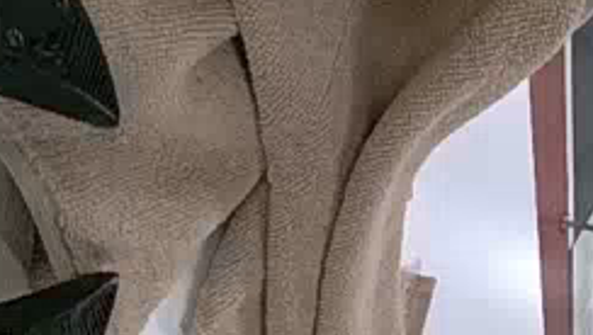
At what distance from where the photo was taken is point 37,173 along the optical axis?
0.191 m

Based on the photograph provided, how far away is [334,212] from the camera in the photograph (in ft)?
0.811

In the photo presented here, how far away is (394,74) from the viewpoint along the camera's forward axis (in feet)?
0.744

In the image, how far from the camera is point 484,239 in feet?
1.534

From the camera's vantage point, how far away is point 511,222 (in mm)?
505

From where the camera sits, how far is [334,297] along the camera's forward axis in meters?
0.254

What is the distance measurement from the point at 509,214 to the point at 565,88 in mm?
2818

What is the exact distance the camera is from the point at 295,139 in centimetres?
23.8

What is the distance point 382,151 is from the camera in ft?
0.743

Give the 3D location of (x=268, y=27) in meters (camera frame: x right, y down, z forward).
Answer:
(-0.011, -0.057, 0.221)

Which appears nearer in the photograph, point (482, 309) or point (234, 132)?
point (234, 132)

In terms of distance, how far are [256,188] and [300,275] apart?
0.048 m

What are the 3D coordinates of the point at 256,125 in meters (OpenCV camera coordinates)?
(-0.018, -0.019, 0.240)

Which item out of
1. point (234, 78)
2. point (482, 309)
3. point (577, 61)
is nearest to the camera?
point (234, 78)

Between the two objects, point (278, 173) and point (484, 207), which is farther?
point (484, 207)

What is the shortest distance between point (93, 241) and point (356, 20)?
0.141 metres

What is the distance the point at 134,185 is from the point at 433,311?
0.966ft

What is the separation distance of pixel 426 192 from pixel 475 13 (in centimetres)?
21.1

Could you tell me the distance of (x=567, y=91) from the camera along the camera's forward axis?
9.790 ft

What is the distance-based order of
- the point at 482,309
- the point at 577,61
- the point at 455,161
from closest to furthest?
1. the point at 455,161
2. the point at 482,309
3. the point at 577,61

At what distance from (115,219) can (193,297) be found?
0.064m

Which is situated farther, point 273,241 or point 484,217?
point 484,217

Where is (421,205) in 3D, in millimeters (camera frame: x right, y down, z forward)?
(92, 28, 385)
